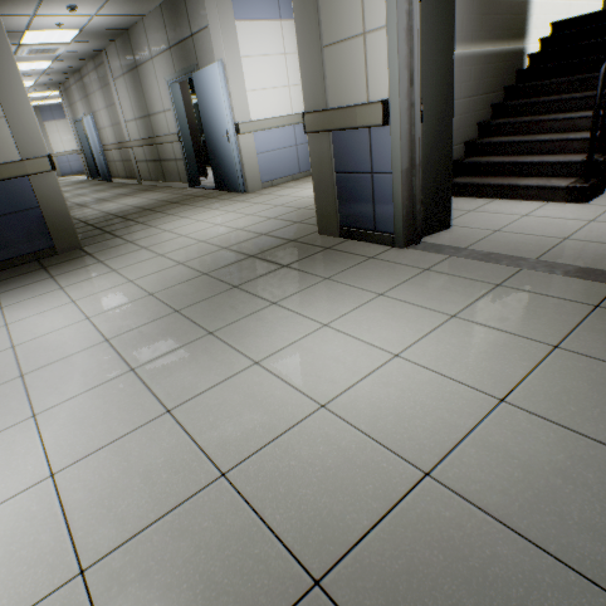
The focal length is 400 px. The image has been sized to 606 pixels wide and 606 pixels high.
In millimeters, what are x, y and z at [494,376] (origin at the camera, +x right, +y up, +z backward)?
(816, -311, -1808)

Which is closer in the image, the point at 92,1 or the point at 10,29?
the point at 92,1

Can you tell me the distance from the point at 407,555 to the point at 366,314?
1421 millimetres

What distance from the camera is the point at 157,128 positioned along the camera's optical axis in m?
8.78

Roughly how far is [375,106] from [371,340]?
6.16 feet

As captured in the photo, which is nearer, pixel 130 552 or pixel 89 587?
pixel 89 587

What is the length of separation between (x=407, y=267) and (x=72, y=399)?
2327 millimetres

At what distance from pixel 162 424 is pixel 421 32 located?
10.1 feet

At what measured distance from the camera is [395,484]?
4.50 ft

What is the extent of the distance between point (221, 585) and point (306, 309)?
165 cm

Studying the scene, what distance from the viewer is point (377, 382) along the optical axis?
1855 mm

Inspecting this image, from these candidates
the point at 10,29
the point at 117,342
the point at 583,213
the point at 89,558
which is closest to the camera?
the point at 89,558

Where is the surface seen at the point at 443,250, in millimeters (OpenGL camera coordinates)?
(1078, 413, -3205)

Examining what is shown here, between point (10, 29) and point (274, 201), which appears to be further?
point (10, 29)

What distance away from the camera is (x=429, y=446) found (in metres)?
1.50

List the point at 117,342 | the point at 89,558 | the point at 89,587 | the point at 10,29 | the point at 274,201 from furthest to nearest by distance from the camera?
the point at 10,29
the point at 274,201
the point at 117,342
the point at 89,558
the point at 89,587

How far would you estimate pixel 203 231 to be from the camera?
483 cm

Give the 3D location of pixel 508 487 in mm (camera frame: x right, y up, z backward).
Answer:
(634, -570, -1327)

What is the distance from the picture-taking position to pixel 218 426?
1.70 metres

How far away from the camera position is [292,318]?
251cm

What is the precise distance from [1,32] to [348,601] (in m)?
5.62

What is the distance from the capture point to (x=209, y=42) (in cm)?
621

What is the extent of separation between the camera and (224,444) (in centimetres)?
161
